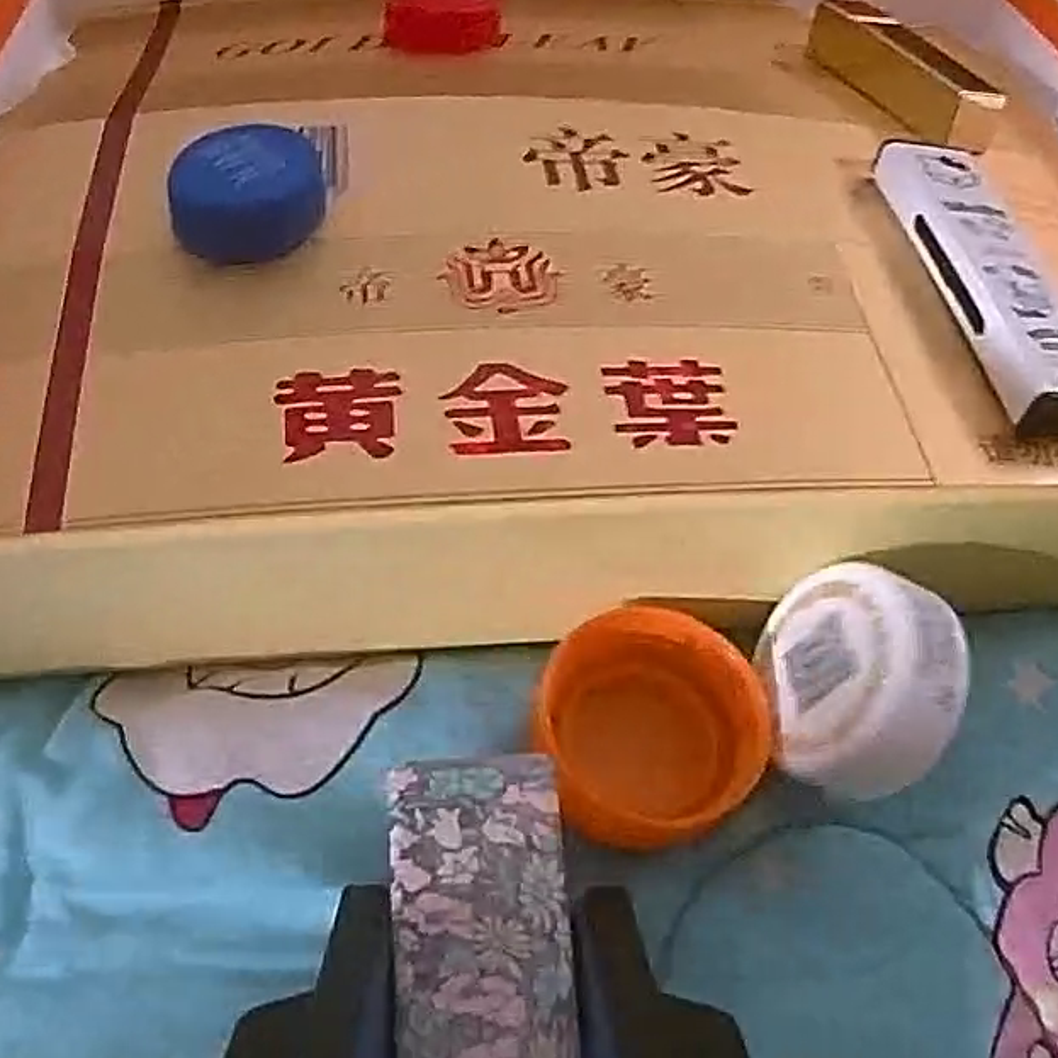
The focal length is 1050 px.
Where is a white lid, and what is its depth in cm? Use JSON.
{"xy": [865, 675], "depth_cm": 12.4}
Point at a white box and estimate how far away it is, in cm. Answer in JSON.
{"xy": [1006, 289], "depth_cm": 18.1}
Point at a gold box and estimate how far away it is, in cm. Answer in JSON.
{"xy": [904, 60], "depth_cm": 22.1}
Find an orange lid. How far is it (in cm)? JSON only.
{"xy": [649, 725], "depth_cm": 14.1}
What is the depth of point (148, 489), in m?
0.159
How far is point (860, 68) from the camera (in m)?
0.236
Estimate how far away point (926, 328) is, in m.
0.189
